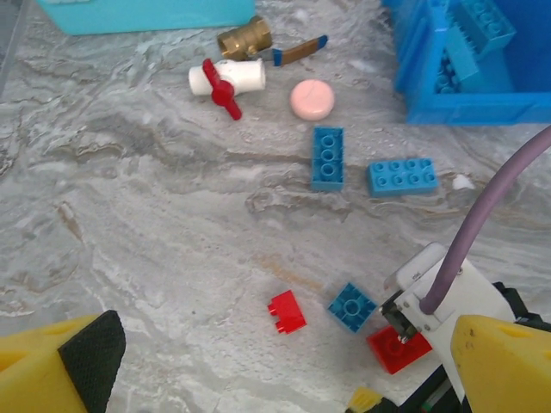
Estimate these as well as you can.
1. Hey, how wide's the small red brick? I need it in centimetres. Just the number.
2.0
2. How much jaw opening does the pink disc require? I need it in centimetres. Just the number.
4.9
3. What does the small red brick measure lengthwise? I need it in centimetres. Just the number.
3.2
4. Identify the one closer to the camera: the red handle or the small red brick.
small red brick
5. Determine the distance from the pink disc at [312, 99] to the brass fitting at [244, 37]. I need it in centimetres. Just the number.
10.8
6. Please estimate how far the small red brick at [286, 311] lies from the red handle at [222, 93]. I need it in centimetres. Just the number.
22.3
